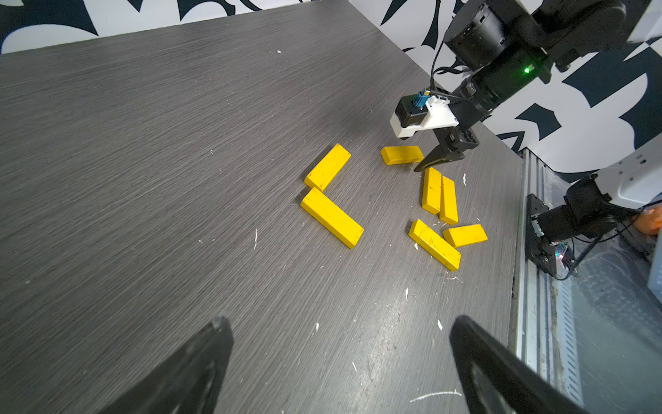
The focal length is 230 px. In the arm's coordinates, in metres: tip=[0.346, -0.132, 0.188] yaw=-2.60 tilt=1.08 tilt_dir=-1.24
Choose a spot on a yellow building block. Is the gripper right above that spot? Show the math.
Yellow building block: pixel (421, 233)
Going straight down, the gripper lands at: (274, 346)
Offset right in the image ~ 0.203 m
Offset up in the image ~ 0.143 m
Image right, in the arm's axes = (cos(yaw), sin(yaw)) = (cos(-2.60), sin(-2.60)) = (-0.857, -0.516)
Image up, in the arm's axes = (-sin(yaw), cos(yaw)) = (0.516, -0.857)
Move = offset right * image right + offset up * image up = 0.203 * (-0.857, -0.516) + 0.143 * (0.516, -0.857) = (-0.100, -0.227) m
Goal = tip + move = (0.346, -0.132) + (-0.100, -0.227) = (0.246, -0.359) m
Distance to move = sqrt((-0.100)**2 + (-0.227)**2) = 0.248 m
Lined up (within 0.02 m)? 0.248 >= 0.02, so no
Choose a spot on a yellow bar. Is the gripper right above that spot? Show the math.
Yellow bar: pixel (394, 154)
Going straight down, the gripper lands at: (274, 346)
Offset right in the image ~ 0.172 m
Offset up in the image ~ 0.283 m
Image right, in the arm's axes = (cos(yaw), sin(yaw)) = (cos(-2.60), sin(-2.60)) = (-0.857, -0.516)
Image up, in the arm's axes = (-sin(yaw), cos(yaw)) = (0.516, -0.857)
Move = offset right * image right + offset up * image up = 0.172 * (-0.857, -0.516) + 0.283 * (0.516, -0.857) = (-0.001, -0.331) m
Goal = tip + move = (0.346, -0.132) + (-0.001, -0.331) = (0.345, -0.463) m
Distance to move = sqrt((-0.001)**2 + (-0.331)**2) = 0.331 m
Lined up (within 0.02 m)? 0.331 >= 0.02, so no
